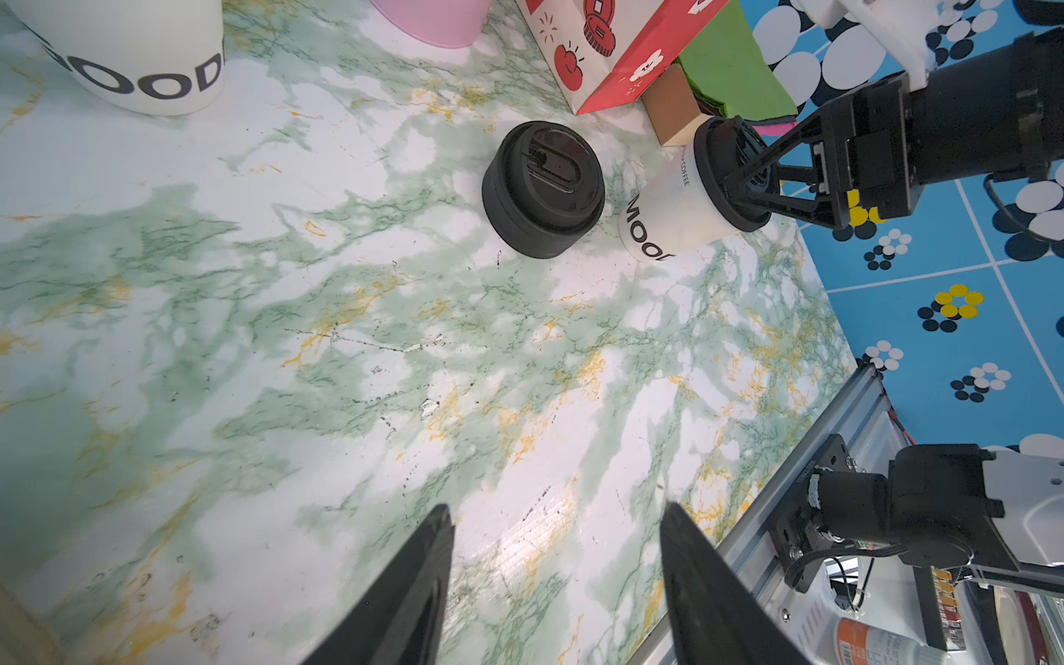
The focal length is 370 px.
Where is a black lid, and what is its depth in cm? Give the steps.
Position in the image: (545, 185)
Edge pixels: (495, 228), (589, 146)
Apparent span = √((589 - 495)² + (228 - 146)²) = 125 px
True span ≈ 9.2 cm
Depth = focal length · true span / apparent span = 370 · 9.2 / 125 = 27.2 cm
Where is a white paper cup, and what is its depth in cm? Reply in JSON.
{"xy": [142, 54], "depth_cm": 16.2}
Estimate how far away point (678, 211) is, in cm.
30.4
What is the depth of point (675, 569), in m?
0.08
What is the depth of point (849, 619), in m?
0.37
